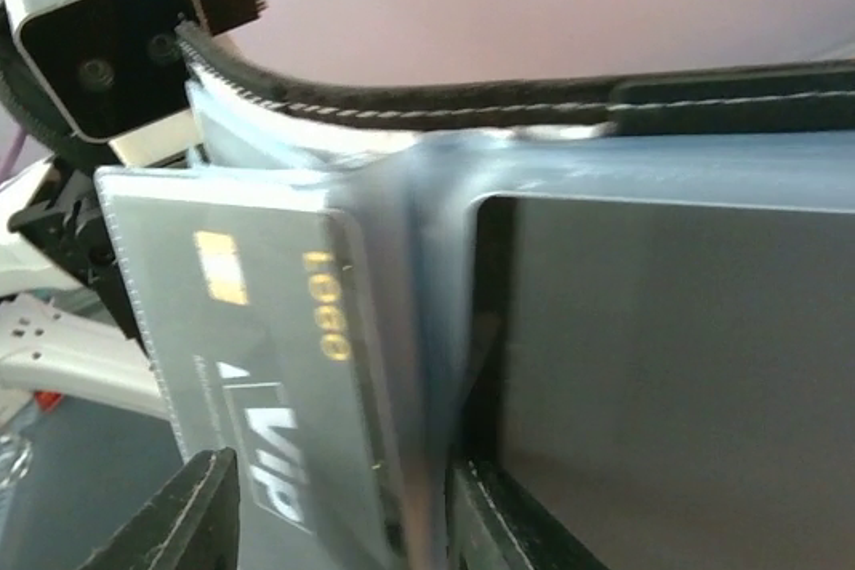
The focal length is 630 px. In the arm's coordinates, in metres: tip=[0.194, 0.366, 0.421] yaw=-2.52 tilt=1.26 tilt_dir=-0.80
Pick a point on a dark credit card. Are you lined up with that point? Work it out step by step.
Dark credit card: pixel (263, 361)
Going straight down, the gripper lands: below the image
Offset right in the image ≈ -0.005 m
Offset up in the image ≈ 0.012 m
Image right, in the arm's axes = (cos(yaw), sin(yaw)) = (cos(-2.52), sin(-2.52)) = (-0.813, -0.582)
Image up, in the arm's axes = (-sin(yaw), cos(yaw)) = (0.582, -0.813)
Move = offset right * image right + offset up * image up = -0.005 * (-0.813, -0.582) + 0.012 * (0.582, -0.813) = (0.011, -0.007) m
Goal = tip + move = (0.194, 0.366) + (0.011, -0.007) = (0.205, 0.359) m
Distance to move = sqrt(0.011^2 + (-0.007)^2) = 0.013 m
Lined up (within 0.02 m)? 0.013 < 0.02, so yes
